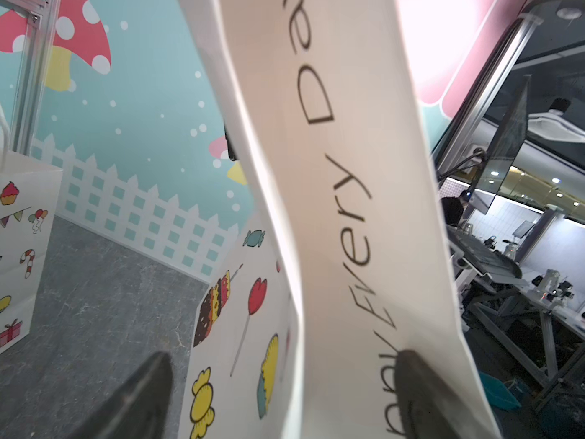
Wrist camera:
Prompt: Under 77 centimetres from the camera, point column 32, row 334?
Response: Yep

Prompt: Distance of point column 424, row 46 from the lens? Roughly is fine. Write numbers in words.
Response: Sixty-five centimetres

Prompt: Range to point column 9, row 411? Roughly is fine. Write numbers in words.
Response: Thirty-four centimetres

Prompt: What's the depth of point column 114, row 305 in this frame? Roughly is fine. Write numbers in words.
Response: Fifty-five centimetres

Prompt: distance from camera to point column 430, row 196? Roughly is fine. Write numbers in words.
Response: Eight centimetres

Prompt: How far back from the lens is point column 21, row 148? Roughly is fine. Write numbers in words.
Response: Seventy centimetres

